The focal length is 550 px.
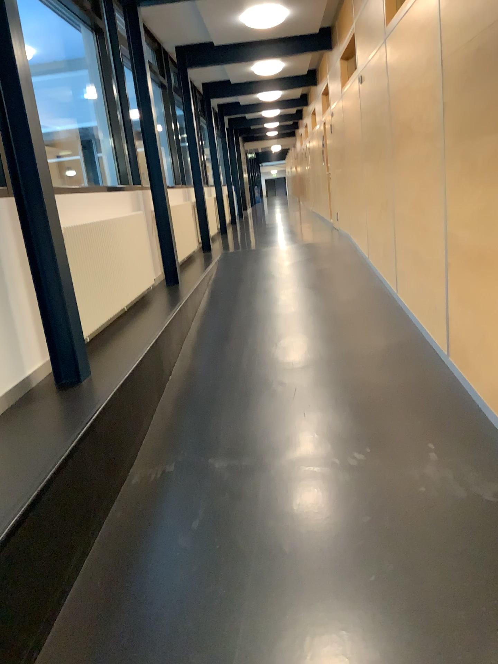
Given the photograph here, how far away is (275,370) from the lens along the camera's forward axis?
411 centimetres

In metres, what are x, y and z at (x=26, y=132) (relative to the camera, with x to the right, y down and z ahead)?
(-1.15, -1.00, 2.86)

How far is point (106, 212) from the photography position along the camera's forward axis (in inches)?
185

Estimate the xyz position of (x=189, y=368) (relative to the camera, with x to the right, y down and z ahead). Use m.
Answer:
(-0.46, 0.34, 4.35)

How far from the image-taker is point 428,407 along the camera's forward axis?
3348 millimetres

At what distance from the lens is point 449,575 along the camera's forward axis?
2.00 meters

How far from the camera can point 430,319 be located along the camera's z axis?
4.22 meters

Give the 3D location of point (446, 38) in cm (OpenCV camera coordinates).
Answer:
(113, -162, 313)

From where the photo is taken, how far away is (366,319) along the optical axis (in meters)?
4.93

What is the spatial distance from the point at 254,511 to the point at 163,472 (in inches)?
26.3

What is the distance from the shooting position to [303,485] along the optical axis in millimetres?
2701

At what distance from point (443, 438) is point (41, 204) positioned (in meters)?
2.48

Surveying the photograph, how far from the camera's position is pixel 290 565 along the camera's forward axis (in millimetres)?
2143

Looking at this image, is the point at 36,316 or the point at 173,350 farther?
the point at 173,350

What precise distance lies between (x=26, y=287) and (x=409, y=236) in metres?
2.98

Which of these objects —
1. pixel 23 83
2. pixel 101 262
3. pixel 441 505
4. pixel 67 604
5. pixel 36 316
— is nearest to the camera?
pixel 67 604

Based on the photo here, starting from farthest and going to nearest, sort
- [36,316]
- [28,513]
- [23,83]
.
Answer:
[36,316] > [23,83] > [28,513]

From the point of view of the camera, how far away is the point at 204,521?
2.51m

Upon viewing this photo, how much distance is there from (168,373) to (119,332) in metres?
0.50

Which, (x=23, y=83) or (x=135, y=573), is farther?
(x=23, y=83)

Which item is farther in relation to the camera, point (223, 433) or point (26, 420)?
point (223, 433)

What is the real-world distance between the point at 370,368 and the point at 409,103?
197cm

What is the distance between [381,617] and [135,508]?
1300 millimetres
